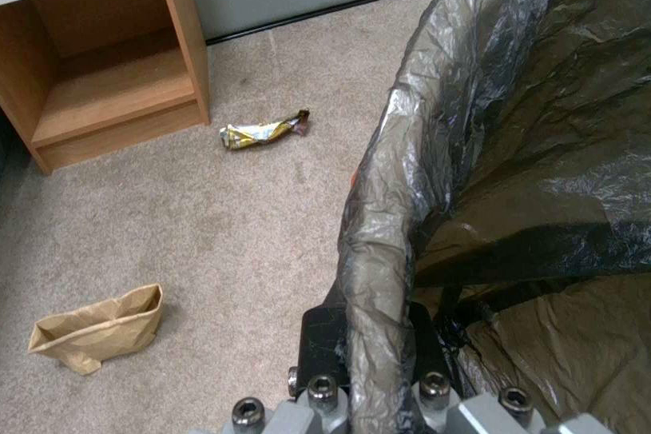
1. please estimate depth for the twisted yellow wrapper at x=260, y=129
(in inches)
36.1 in
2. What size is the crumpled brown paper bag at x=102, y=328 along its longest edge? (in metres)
0.204 m
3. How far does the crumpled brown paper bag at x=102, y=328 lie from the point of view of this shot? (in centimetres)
63.6 cm
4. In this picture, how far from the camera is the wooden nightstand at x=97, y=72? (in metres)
1.047 m
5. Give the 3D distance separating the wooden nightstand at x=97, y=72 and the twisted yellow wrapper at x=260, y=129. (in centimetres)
50.9 cm
